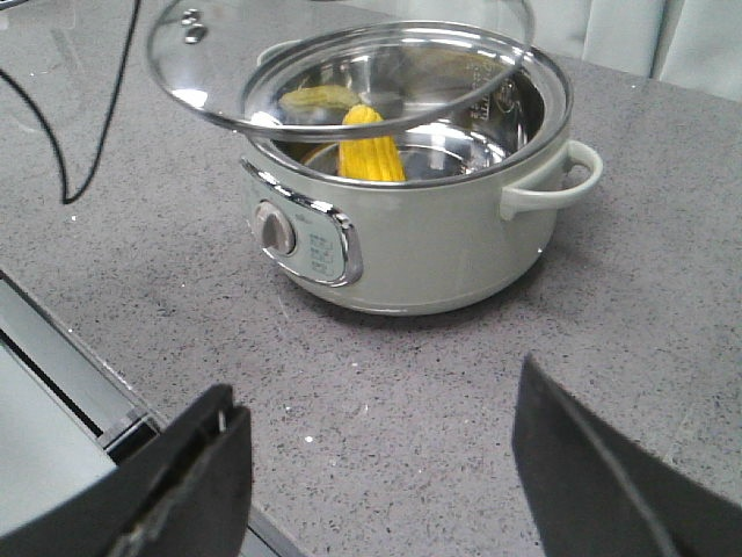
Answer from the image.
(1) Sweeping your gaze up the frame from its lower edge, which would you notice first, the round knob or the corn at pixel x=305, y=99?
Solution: the round knob
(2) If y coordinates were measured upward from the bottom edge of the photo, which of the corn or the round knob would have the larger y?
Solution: the corn
